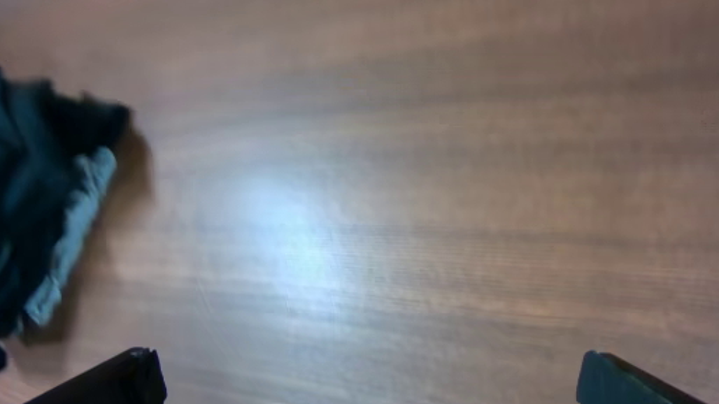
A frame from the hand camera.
**From the camera's point of view, is point (x=691, y=306) more than 11 cm away? (Y/N)**
Y

**Tell me: point (x=395, y=336) or point (x=314, y=231), which is nearer the camera?**
point (x=395, y=336)

**what is distance of point (x=393, y=113) to the camera
Answer in cm. Number only.**
35.8

**Compute the depth of point (x=382, y=288) in camera coordinates. Answer in cm. Number only.**
32.6

**how far between point (x=51, y=220) and point (x=382, y=288)
Answer in cm. Number only.**
34.9

**distance camera point (x=51, y=220)
Answer in cm. Number only.**
45.3

**Need depth of point (x=589, y=24) from the camera. Answer in cm. Number only.**
30.7

